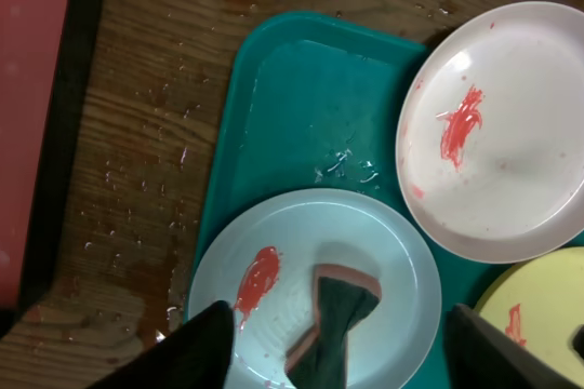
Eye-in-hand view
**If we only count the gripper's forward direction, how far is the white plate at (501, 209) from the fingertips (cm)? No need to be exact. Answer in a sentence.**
The approach-axis offset between the TCP and the white plate at (501, 209) is 18 centimetres.

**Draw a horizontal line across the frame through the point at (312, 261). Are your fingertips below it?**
Yes.

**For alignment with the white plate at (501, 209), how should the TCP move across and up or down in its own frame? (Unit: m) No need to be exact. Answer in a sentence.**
In the tool frame, pointing the fingers straight at the white plate at (501, 209) calls for a shift of 0.13 metres right and 0.06 metres down.

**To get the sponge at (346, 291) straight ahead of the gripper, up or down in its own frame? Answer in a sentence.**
For pointing at the sponge at (346, 291), the required vertical shift in gripper coordinates is down.

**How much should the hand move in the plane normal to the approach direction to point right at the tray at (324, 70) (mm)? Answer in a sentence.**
To center the tray at (324, 70) on the tool axis, the gripper moves 10 millimetres left and 42 millimetres up.

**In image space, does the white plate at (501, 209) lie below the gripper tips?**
No.

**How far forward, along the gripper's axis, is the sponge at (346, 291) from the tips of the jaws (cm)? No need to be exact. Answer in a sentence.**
The sponge at (346, 291) lies ahead of the gripper tips, along the gripper axis, by 12 centimetres.

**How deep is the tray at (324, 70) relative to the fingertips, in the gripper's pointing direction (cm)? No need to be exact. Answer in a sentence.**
In the pointing direction, the distance still to close between the jaws and the tray at (324, 70) is 19 centimetres.

